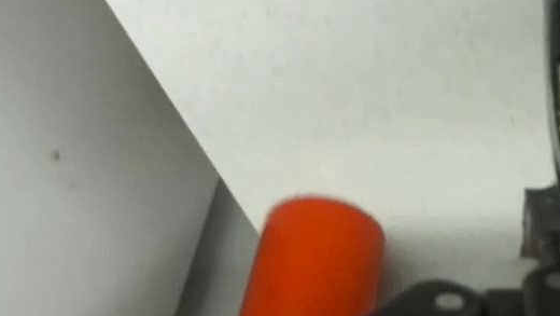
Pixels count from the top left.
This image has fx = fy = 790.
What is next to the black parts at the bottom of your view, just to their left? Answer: An orange-red cylinder
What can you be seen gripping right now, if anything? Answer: Nothing that can be seen
Say the depth of the surface at (472,280). Answer in cm. Tell me briefly. Answer: 55.6 cm, roughly.
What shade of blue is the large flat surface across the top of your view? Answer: That surface isn't blue; it's white or off-white.
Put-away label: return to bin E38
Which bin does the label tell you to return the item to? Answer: The label says to return it to bin E38.
